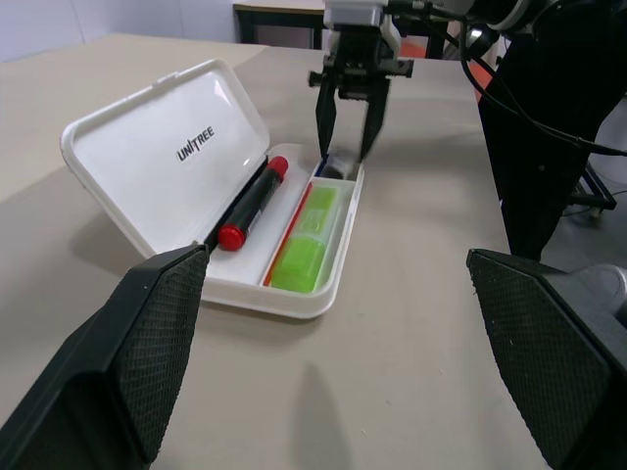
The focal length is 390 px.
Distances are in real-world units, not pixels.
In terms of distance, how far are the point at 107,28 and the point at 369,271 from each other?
91.8 cm

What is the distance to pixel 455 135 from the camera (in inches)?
16.72

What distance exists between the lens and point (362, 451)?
6.14 inches

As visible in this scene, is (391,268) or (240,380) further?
(391,268)

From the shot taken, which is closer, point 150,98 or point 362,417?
point 362,417

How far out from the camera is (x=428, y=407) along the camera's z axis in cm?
17.3

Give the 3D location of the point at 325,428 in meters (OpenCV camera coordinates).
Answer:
(0.006, 0.081, 0.163)

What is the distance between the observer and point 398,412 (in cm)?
17.0

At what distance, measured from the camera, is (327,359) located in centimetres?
19.1

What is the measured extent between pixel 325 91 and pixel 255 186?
11.7 centimetres

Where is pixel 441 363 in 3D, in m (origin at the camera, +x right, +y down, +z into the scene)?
(0.065, 0.063, 0.192)

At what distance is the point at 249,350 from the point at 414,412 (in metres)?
0.083

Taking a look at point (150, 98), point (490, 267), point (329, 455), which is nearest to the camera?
point (490, 267)

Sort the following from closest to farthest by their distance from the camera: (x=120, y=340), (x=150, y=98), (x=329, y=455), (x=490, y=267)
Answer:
(x=120, y=340), (x=490, y=267), (x=329, y=455), (x=150, y=98)

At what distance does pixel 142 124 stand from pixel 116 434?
0.677 feet

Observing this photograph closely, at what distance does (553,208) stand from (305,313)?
94.2 centimetres

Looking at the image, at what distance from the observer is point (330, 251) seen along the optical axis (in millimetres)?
248

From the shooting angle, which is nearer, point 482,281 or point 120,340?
point 120,340

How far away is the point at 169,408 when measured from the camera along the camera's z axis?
0.076 m

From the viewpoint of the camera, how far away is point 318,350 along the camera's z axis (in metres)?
0.195

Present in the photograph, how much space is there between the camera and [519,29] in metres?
0.349

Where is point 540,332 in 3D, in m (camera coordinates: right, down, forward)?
(0.043, 0.018, 0.072)

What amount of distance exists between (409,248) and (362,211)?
0.170 feet
